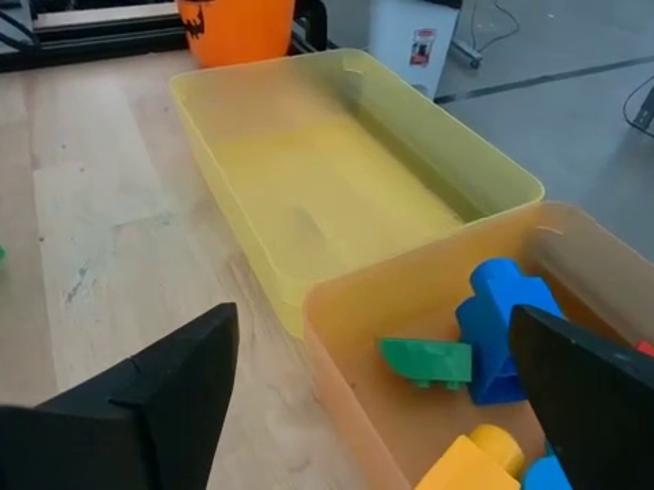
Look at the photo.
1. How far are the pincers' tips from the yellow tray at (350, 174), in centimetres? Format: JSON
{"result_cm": 29.1}
